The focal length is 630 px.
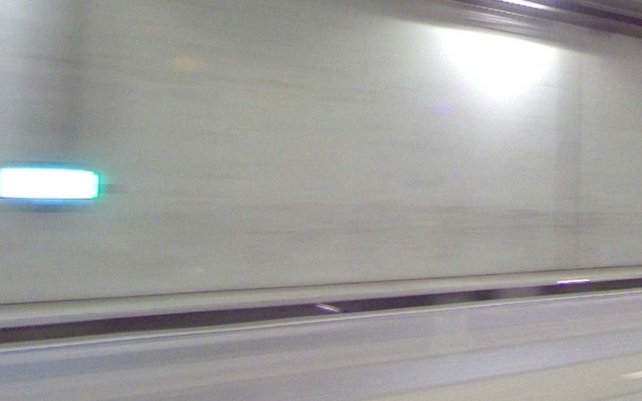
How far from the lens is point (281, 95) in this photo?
896 centimetres

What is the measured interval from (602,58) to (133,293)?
29.7 ft

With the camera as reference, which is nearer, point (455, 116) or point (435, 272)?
point (435, 272)

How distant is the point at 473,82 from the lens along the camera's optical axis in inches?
403

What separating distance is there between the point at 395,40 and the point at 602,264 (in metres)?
5.10

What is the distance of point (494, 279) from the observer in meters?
8.88

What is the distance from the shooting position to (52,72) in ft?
25.7

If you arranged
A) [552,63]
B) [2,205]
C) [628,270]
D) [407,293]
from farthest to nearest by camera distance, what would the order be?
[552,63] > [628,270] > [407,293] > [2,205]

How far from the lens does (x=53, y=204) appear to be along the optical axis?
7.90m

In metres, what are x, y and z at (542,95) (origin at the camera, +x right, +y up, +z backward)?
(3.95, 1.80, -10.86)

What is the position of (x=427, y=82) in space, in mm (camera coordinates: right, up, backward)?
(1701, 1803, -9880)

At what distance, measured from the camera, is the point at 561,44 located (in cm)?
1100

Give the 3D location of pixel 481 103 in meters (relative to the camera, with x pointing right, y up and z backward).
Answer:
(2.71, 1.56, -10.33)

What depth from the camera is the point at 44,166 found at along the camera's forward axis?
7819mm

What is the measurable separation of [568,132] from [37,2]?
27.9 feet

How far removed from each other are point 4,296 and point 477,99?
23.4 ft

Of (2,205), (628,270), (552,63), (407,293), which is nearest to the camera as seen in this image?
(2,205)

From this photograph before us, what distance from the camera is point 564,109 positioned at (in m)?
11.0

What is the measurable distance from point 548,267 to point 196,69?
603 cm

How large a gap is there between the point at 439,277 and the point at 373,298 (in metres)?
1.23

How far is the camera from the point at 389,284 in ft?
27.3

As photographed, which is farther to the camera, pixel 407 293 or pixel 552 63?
pixel 552 63
